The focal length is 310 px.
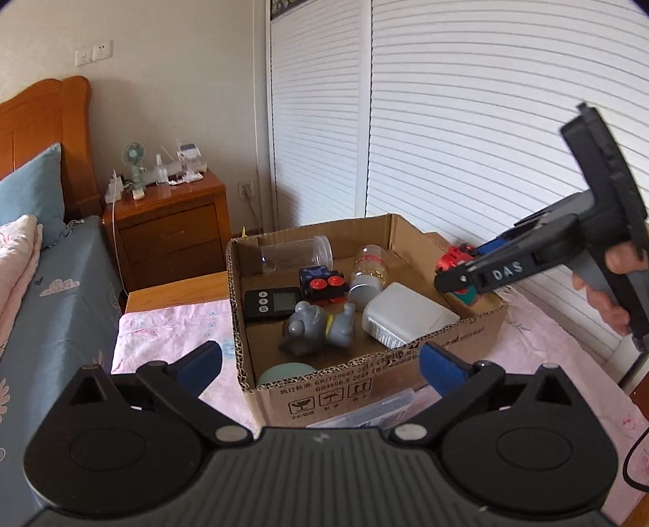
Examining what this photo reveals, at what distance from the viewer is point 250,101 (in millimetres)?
1299

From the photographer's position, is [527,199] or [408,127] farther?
[408,127]

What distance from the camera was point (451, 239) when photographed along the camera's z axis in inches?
25.33

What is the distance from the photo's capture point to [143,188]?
41.20 inches

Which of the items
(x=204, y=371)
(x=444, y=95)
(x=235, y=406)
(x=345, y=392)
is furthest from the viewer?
(x=444, y=95)

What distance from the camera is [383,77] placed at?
646 millimetres

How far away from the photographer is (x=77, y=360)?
416mm

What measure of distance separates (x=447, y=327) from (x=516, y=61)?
488 millimetres

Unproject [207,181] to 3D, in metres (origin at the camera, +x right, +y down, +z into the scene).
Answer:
(-0.451, -0.318, 1.083)

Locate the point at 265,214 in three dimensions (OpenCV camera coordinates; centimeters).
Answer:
(-32.3, -26.6, 162.3)

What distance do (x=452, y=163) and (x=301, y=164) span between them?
0.750 metres

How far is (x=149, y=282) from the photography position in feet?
3.429

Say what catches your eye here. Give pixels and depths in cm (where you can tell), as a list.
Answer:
- black timer [272, 303]: 35.1 cm
- open cardboard box [406, 378]: 24.5 cm
- wooden nightstand [169, 230]: 100.2 cm
- grey toy [314, 329]: 27.5 cm
- red toy train [453, 259]
- clear jar [296, 253]

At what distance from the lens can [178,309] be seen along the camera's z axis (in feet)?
1.218

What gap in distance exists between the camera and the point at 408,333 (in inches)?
10.70

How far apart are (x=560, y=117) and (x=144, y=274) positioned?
4.266ft

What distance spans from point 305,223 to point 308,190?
170 mm

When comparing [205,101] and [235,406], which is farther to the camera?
[205,101]
